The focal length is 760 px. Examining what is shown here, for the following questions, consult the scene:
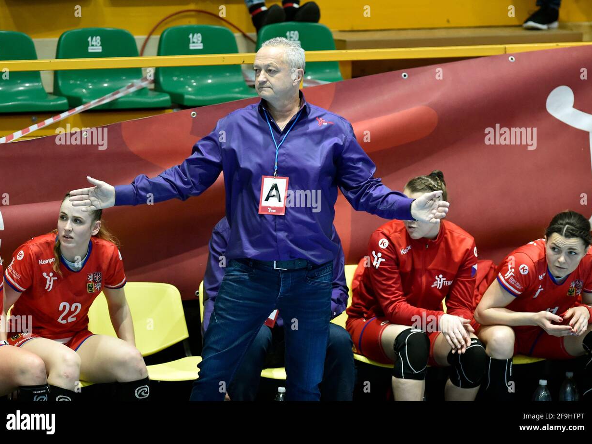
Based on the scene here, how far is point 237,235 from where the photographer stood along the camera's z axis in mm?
2721

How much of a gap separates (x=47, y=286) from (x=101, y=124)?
61.5 inches

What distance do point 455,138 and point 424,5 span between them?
9.83 ft

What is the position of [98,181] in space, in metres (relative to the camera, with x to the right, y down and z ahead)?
(-0.67, -0.14, 2.57)

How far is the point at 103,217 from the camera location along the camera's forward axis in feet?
12.8

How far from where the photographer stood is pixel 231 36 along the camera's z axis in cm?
574

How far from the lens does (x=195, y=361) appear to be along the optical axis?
367 centimetres

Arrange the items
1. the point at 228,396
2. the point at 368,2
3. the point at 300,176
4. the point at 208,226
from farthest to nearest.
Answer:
the point at 368,2 > the point at 208,226 > the point at 228,396 > the point at 300,176

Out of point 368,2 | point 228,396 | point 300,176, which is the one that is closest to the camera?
point 300,176

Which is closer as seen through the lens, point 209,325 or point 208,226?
point 209,325

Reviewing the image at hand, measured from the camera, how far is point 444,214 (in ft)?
8.36

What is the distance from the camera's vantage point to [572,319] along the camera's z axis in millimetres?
3538

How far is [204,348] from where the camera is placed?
2.77 meters

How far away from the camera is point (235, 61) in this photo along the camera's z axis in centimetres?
397

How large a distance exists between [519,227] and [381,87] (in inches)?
43.4

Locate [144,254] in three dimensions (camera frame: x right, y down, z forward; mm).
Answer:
(-813, 172, 4058)

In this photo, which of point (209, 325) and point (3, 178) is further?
point (3, 178)

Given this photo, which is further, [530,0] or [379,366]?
[530,0]

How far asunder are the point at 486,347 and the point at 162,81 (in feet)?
10.0

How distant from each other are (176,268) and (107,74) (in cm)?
197

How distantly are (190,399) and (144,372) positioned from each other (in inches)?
22.3

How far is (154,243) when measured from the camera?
13.3 feet

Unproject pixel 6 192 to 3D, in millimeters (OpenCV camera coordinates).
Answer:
(-1462, -150, 3827)
